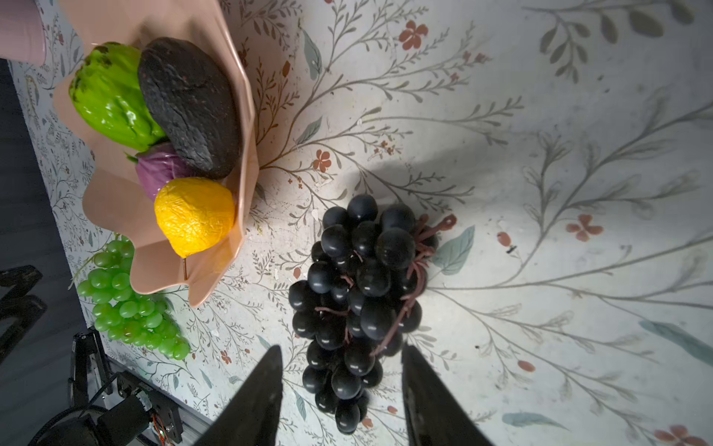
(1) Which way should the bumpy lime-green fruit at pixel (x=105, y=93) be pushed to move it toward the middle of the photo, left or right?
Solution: right
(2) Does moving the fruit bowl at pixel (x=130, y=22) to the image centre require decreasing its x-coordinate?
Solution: no
